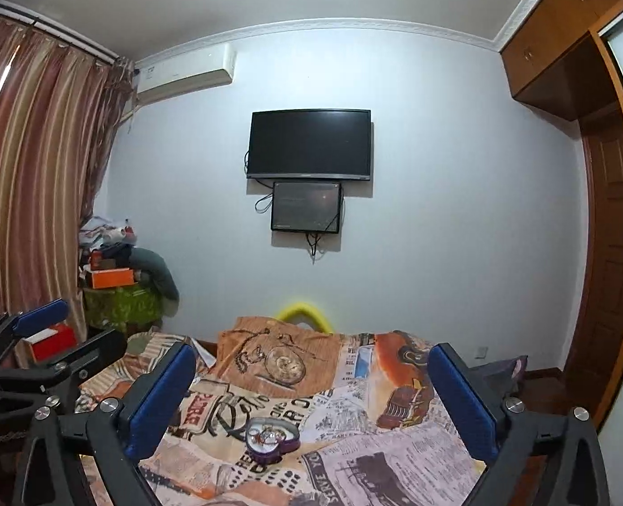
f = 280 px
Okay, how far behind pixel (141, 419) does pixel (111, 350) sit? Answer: Measured from the camera, pixel (111, 350) sits behind pixel (141, 419) by 0.05 metres.
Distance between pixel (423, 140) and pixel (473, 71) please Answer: The 3D distance between pixel (423, 140) and pixel (473, 71) comes to 0.76 metres.
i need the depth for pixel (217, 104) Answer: The distance between the camera and pixel (217, 104) comes out to 1.68 metres.
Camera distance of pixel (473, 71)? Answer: Pixel (473, 71) sits 1.39 metres from the camera.
